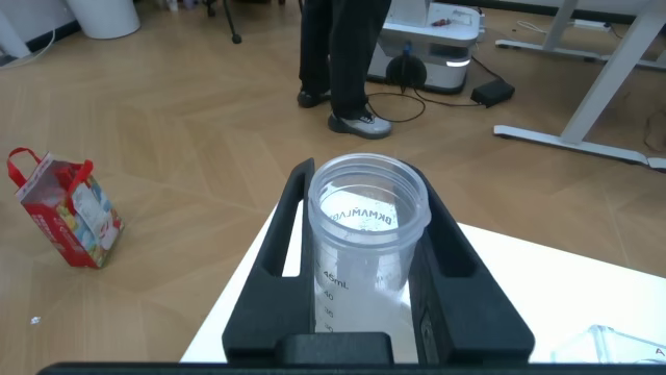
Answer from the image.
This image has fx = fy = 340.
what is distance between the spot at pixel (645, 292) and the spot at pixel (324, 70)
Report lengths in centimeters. Looks like 141.7 centimeters.
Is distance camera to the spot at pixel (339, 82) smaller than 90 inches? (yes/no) Yes
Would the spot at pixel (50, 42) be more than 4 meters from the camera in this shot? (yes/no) No
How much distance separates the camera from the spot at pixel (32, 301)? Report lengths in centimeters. Estimated at 94.9 centimeters.
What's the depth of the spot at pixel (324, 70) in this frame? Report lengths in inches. I'd say 58.9 inches.
